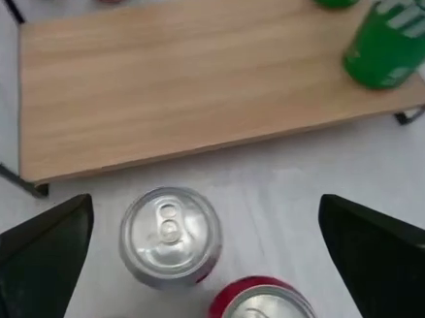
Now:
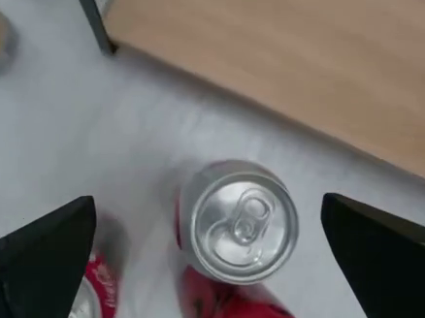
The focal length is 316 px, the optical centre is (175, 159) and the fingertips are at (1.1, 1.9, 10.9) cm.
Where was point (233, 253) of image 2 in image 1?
[173, 254]
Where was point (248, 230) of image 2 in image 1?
[172, 230]
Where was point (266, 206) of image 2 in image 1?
[174, 207]
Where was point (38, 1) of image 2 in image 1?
out of view
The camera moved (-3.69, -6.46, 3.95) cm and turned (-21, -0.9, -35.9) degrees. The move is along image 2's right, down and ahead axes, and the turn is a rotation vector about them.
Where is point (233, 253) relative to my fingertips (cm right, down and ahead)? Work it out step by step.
In image 1: (173, 254)
Lens distortion: small
Corrected for the turn = (173, 254) rotated by (21, 0.9, 35.9) degrees = (159, 126)
Parallax in y = 126 - 253 = -127 px
Pixels from centre = 126 - 159 = -33 px
Depth = (focal length × move down - pixels from centre × move ahead) / parallax = (316 × (-6.46) - (-33) × 3.95) / (-127) = (-2041.36 - (-130.35)) / (-127) = -1911.01 / (-127) = 15.0 cm
Right of the camera = (x - centre x) × depth / focal length = (233 - 175) × 15.0 / 316 = 2.8 cm
Down from the camera = (y - centre y) × depth / focal length = (253 - 159) × 15.0 / 316 = 4.5 cm
Offset = (right, down, depth) - fingertips = (2.8, 4.5, 15.0) - (1.1, 1.9, 10.9) = (1.7, 2.6, 4.1) cm
Would closing now pinch that exact spot? no
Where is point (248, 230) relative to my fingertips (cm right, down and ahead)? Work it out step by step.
In image 1: (172, 230)
Lens distortion: small
Corrected for the turn = (172, 230) rotated by (21, 0.9, 35.9) degrees = (171, 107)
Parallax in y = 107 - 230 = -123 px
Pixels from centre = 107 - 159 = -52 px
Depth = (focal length × move down - pixels from centre × move ahead) / parallax = (316 × (-6.46) - (-52) × 3.95) / (-123) = (-2041.36 - (-205.4)) / (-123) = -1835.96 / (-123) = 14.9 cm
Right of the camera = (x - centre x) × depth / focal length = (248 - 175) × 14.9 / 316 = 3.4 cm
Down from the camera = (y - centre y) × depth / focal length = (230 - 159) × 14.9 / 316 = 3.3 cm
Offset = (right, down, depth) - fingertips = (3.4, 3.3, 14.9) - (1.1, 1.9, 10.9) = (2.3, 1.4, 4.0) cm
Would closing now pinch that exact spot? no
